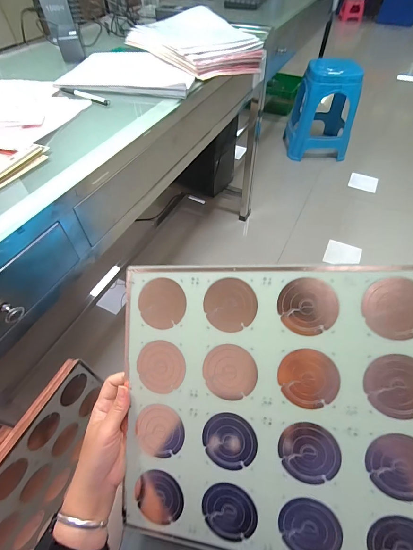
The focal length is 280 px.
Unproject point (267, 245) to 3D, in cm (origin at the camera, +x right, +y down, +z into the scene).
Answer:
(33.5, -16.4, 153.6)

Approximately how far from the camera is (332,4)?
4.716 ft

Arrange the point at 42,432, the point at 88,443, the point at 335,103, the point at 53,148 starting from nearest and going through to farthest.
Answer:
1. the point at 88,443
2. the point at 53,148
3. the point at 42,432
4. the point at 335,103

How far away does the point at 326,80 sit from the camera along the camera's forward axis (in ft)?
4.62

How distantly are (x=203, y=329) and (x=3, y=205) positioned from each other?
1.017ft

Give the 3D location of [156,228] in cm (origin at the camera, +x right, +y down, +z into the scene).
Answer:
(-22.3, -20.8, 125.5)

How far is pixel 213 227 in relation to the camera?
1.38m

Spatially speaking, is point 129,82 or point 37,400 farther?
point 129,82

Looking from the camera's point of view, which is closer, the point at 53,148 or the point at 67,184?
the point at 67,184

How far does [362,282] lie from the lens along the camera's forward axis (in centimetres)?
30.4

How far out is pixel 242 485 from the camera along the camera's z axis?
1.056 feet

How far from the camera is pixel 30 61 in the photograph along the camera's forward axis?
82.1 centimetres

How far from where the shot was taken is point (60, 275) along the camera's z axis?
443 millimetres

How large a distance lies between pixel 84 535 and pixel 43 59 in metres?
1.14

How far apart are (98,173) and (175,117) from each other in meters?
0.23

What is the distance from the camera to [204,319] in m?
0.34

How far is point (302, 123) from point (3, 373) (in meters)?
1.76

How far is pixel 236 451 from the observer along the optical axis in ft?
1.07

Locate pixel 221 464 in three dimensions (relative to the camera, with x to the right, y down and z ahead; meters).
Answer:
(0.018, 0.223, 0.329)

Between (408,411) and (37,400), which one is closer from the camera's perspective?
(408,411)

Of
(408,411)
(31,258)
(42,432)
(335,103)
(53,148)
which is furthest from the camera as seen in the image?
(335,103)

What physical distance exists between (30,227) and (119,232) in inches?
7.66

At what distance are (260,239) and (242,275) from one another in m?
1.20
